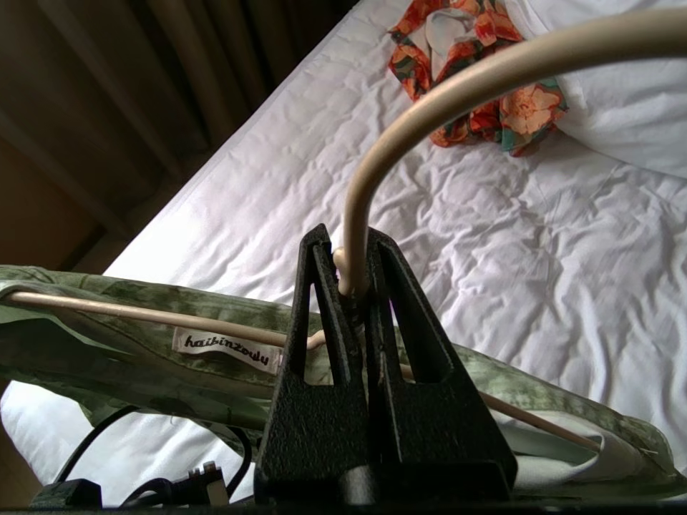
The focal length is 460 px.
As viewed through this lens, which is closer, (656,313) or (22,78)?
(656,313)

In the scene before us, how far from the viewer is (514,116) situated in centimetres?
81.8

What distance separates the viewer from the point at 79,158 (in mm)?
1528

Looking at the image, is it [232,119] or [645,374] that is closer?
[645,374]

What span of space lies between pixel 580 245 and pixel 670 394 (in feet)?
0.815

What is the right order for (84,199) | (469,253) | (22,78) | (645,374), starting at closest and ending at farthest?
(645,374)
(469,253)
(22,78)
(84,199)

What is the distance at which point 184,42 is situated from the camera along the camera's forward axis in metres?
1.427

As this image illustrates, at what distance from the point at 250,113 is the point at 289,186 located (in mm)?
998

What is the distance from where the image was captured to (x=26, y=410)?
0.751 meters

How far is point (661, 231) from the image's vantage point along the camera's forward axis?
0.765 metres

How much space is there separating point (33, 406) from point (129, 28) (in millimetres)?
1239

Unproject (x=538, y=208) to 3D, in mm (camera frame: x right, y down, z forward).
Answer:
(337, -85, 822)

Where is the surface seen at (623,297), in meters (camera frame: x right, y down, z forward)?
(0.425, 0.061, 0.724)

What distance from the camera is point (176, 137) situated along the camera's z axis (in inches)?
70.93

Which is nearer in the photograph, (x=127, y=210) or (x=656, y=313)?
(x=656, y=313)

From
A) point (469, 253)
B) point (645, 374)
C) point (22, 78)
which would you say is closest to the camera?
point (645, 374)

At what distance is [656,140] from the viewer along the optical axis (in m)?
0.765

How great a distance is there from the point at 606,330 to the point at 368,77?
0.676 meters

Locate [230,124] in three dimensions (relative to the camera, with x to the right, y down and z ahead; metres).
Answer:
(-0.427, -0.501, 1.707)

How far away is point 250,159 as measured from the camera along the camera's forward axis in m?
0.958

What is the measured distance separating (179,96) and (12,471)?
56.67 inches

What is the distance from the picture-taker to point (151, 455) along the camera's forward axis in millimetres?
706

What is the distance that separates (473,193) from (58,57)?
1.330 m
